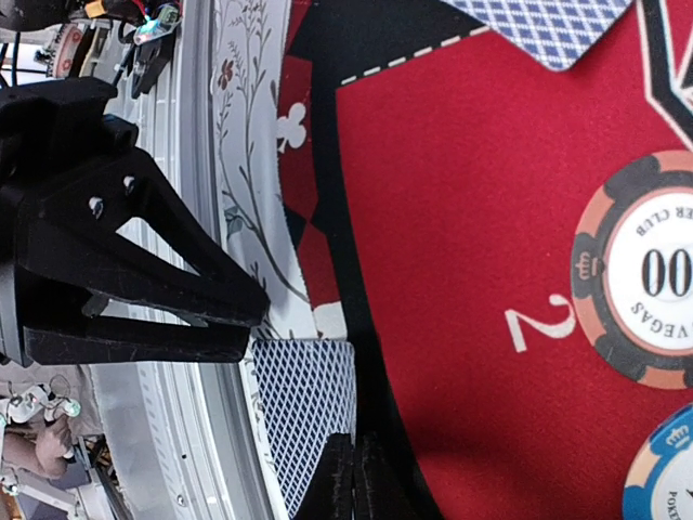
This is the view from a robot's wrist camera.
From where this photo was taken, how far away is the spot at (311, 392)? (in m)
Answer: 0.11 m
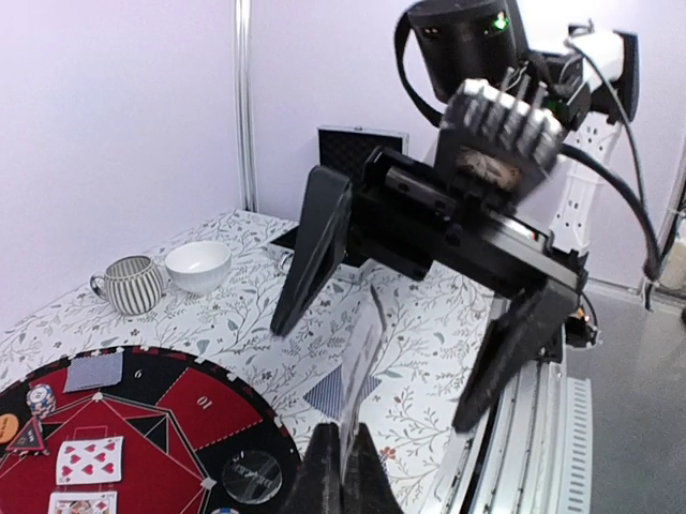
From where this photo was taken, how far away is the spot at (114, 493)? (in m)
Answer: 0.27 m
